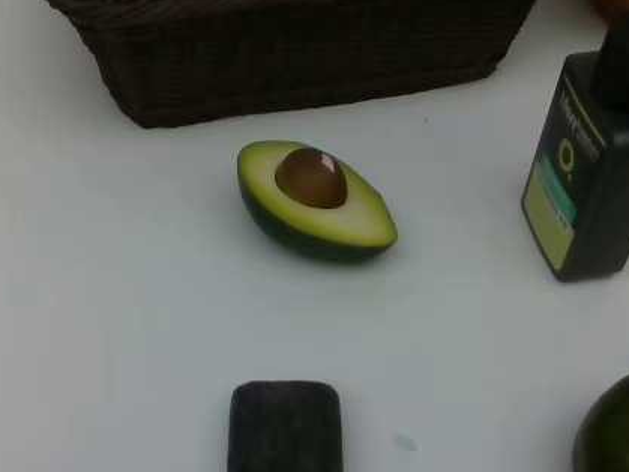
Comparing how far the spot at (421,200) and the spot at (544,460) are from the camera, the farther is the spot at (421,200).
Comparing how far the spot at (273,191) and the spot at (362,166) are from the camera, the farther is the spot at (362,166).
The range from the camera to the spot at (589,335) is 46cm.
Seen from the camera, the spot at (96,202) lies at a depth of 50cm.
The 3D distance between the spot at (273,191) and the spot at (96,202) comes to 11cm.
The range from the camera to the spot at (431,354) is 45cm.
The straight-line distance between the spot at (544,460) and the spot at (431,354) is 7cm.
